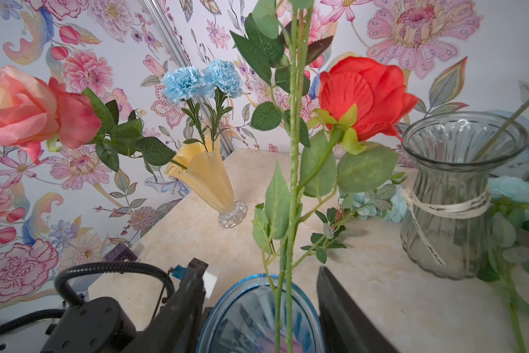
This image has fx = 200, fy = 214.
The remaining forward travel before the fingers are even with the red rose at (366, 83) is 10.3 cm.
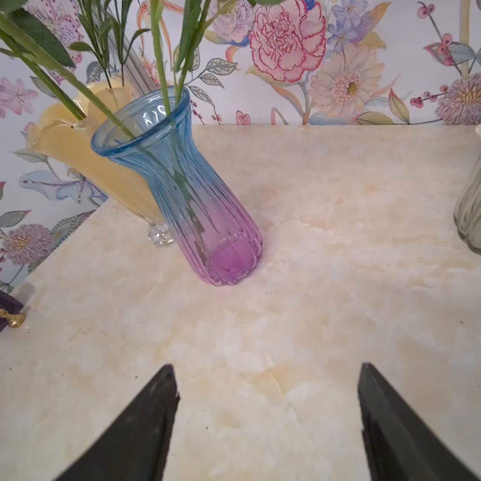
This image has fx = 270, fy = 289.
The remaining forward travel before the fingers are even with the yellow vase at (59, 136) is 25.9 cm.
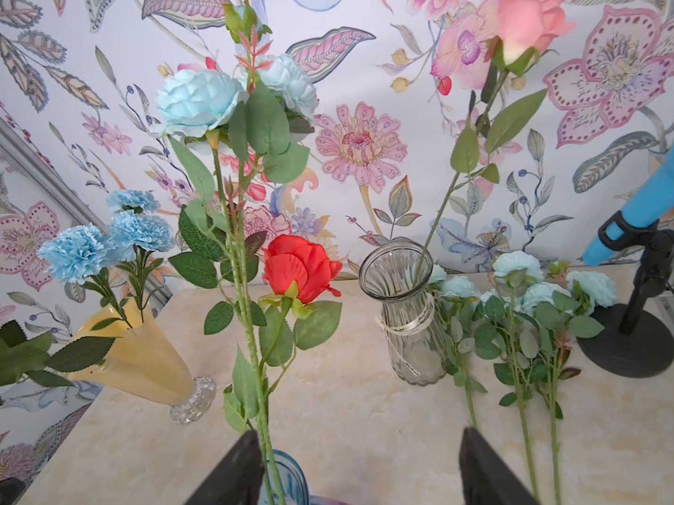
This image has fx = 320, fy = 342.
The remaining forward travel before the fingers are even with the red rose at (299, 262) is 20.4 cm.
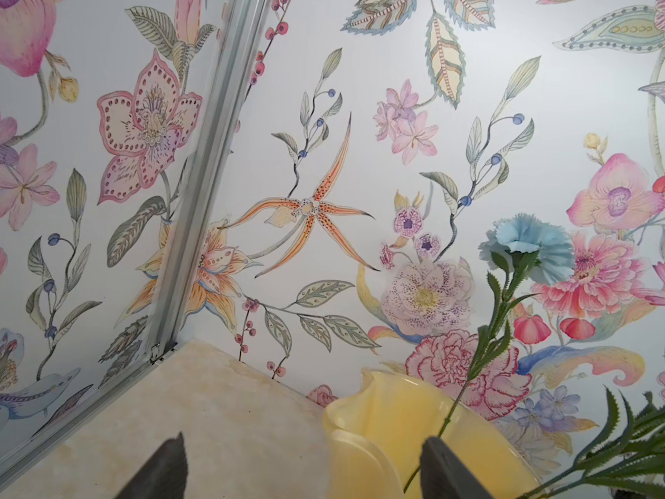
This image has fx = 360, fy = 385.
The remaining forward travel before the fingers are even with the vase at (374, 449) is 6.2 cm.
